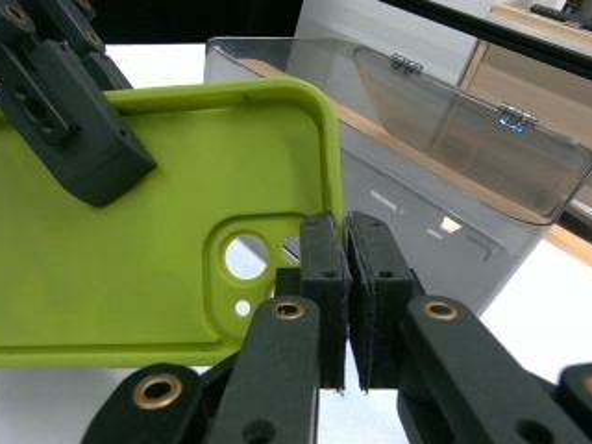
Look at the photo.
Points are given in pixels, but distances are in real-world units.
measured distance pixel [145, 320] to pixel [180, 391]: 76 millimetres.
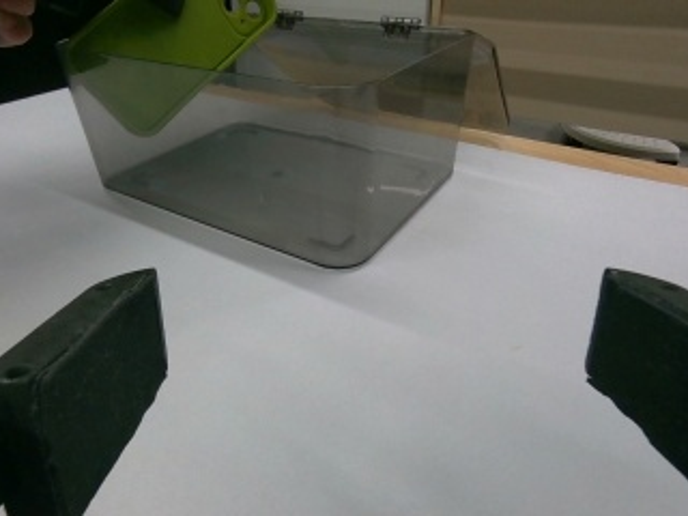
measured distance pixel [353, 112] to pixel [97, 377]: 165 millimetres.
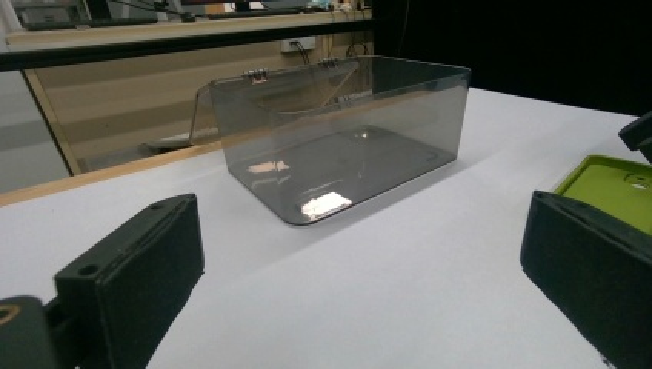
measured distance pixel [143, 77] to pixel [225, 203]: 1194 millimetres.
